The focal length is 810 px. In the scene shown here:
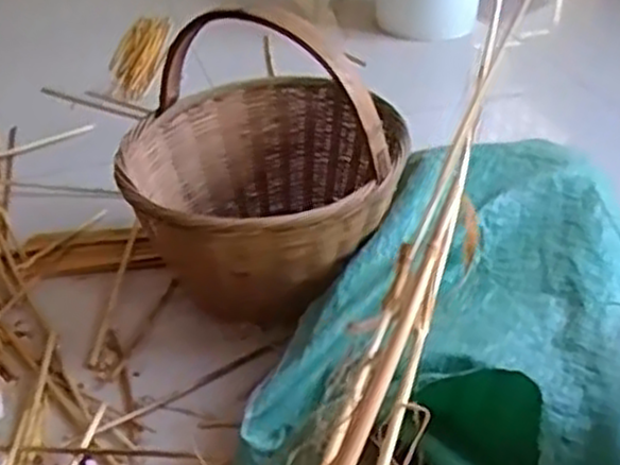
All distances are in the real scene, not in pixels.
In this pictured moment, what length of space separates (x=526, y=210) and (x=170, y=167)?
0.562 meters

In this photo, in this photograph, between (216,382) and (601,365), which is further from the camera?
(216,382)

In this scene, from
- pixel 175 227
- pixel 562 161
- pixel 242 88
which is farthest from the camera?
pixel 242 88

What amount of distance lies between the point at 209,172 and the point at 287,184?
137 mm

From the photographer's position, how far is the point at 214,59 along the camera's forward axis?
2058mm

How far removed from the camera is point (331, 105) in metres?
1.353

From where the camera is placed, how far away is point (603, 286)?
40.01 inches

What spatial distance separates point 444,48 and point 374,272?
1313 millimetres

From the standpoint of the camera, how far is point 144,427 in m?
1.055

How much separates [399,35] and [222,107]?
0.966 m

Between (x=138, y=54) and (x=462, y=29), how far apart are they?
85.9 cm

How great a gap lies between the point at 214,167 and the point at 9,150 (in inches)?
20.73

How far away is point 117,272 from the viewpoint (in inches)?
51.65

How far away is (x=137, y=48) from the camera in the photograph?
2.092 m

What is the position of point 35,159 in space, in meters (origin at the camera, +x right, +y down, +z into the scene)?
(-0.556, -0.148, 1.632)

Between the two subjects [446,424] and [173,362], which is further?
[173,362]

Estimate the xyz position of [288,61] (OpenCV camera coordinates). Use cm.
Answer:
(-5.8, -45.5, 216.8)

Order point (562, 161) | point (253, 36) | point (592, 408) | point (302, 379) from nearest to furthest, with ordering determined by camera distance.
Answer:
1. point (592, 408)
2. point (302, 379)
3. point (562, 161)
4. point (253, 36)

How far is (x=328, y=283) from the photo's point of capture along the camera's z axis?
1.124 meters

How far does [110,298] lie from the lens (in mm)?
1260

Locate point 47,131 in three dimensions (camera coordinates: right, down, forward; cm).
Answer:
(-55.8, -21.6, 171.4)

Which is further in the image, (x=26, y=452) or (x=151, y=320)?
(x=151, y=320)

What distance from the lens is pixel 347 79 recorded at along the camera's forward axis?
105.0cm
